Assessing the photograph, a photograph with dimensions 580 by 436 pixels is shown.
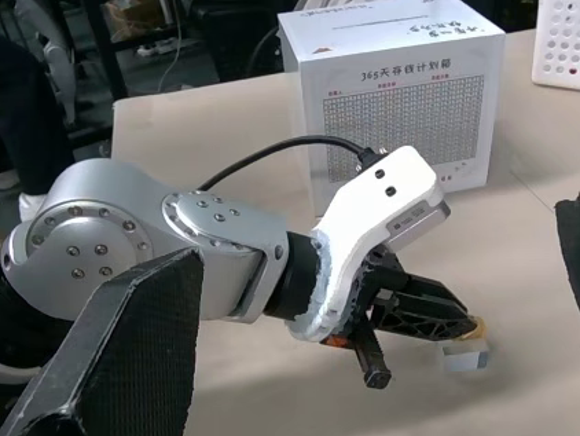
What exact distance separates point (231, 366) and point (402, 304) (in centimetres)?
12.8

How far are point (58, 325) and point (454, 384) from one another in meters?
0.23

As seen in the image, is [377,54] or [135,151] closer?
[377,54]

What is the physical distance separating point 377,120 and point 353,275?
0.653 feet

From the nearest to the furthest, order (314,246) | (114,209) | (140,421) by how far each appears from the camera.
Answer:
(140,421) → (114,209) → (314,246)

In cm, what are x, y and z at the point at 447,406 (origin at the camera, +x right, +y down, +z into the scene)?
(9.6, 11.5, 32.3)

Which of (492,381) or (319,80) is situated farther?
(319,80)

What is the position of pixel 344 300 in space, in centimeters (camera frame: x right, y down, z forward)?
(2.7, 4.1, 26.7)

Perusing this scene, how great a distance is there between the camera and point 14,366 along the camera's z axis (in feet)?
0.86

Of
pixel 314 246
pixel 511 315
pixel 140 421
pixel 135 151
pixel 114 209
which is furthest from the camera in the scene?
pixel 135 151

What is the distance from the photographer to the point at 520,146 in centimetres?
56.4

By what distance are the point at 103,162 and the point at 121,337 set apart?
18.8cm

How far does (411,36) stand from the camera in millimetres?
411

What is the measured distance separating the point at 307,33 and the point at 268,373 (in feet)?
0.87

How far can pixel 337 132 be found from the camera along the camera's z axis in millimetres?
435

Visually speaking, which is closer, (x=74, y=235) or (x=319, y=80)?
(x=74, y=235)

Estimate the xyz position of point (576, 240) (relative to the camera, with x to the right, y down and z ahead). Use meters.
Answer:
(0.050, 0.004, 0.091)

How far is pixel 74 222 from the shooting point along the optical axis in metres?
0.22

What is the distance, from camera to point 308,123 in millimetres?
431

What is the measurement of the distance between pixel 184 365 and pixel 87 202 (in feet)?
0.48

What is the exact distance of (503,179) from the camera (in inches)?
20.31

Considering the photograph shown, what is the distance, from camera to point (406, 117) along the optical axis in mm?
427

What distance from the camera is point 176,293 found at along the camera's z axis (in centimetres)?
9.2
